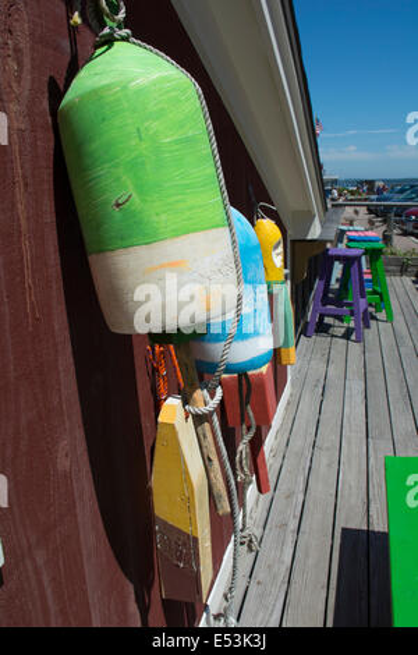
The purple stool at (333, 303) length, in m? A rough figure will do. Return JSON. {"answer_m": 0.7}
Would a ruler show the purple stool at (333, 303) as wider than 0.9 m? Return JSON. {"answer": false}
